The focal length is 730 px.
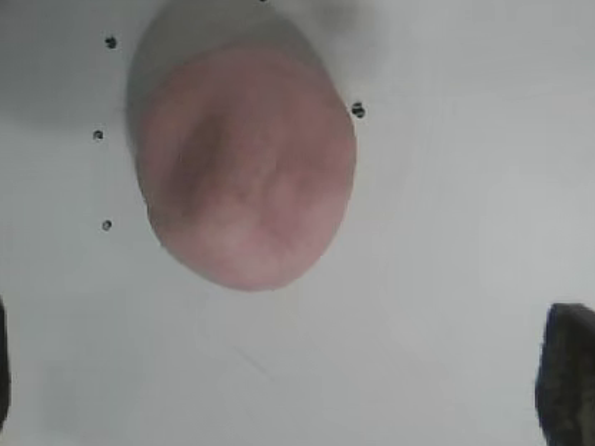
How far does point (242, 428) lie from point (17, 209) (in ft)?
0.343

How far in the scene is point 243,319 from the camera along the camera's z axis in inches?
9.65

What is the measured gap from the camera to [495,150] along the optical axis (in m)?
0.228

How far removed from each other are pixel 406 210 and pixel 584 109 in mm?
61

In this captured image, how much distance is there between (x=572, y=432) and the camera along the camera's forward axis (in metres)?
0.116

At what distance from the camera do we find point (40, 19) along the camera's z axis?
0.731ft

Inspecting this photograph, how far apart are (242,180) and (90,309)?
3.56 inches

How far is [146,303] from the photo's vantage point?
245mm

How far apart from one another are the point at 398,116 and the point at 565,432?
4.97 inches

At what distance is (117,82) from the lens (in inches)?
8.93

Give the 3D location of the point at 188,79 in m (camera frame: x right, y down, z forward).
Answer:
(-0.032, -0.042, 0.210)

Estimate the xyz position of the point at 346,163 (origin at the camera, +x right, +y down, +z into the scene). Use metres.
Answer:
(0.014, -0.017, 0.215)

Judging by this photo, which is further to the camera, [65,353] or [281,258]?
[65,353]

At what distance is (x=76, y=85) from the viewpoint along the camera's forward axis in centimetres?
22.8

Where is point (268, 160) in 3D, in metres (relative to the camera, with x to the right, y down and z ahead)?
(-0.008, -0.016, 0.189)

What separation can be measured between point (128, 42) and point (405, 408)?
0.490ft

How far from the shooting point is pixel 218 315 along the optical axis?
9.65 inches

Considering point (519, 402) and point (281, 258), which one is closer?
point (281, 258)

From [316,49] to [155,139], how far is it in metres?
0.056

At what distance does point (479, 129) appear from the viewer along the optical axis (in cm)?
22.6
